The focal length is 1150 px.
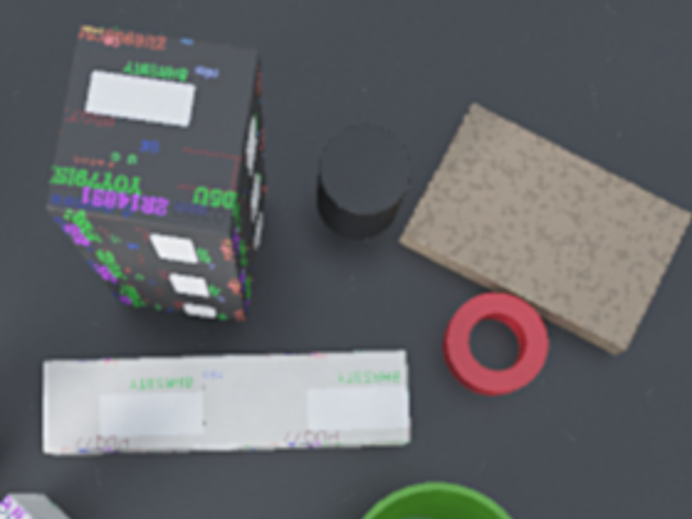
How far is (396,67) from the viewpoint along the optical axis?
2.200 feet

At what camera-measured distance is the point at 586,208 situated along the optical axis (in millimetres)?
637

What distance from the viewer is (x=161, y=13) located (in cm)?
67.0

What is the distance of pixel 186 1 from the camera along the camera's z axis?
672 mm

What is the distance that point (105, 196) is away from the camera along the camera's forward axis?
1.422ft

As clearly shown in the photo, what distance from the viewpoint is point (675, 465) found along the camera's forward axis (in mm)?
631
